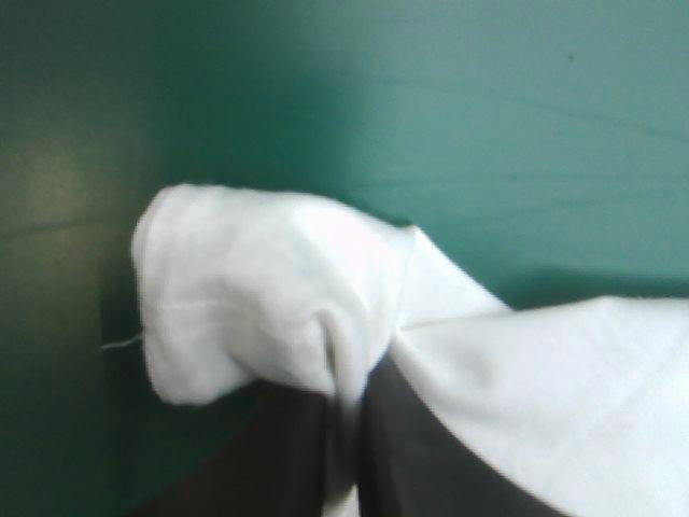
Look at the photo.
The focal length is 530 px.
Q1. For this image, determine the depth of the teal-green worktop near column 484, row 107. No need to be exact. Tell me briefly.
A1. About 11 centimetres.

Q2. Please report the distance between the lens and the T-shirt near column 249, row 292. No need to be exact. Tell me briefly.
A2. I'd say 10 centimetres.

Q3. The spot at column 193, row 199 closer than 8 centimetres to the lens? Answer yes or no.
A3. No.

Q4. How long would a straight line from the T-shirt near column 249, row 292 to the teal-green worktop near column 484, row 107 be? No need to be exact. Tell me briefly.
A4. Approximately 6 centimetres.

Q5. Work out how far the spot at column 562, row 369 is from the spot at column 242, row 85. No need to be exact. Tell me briefly.
A5. About 9 centimetres, straight-line.

Q6. Checking: how far is the spot at column 242, row 85 from my camera right now? No need to be exact. Tell me briefly.
A6. About 10 centimetres.

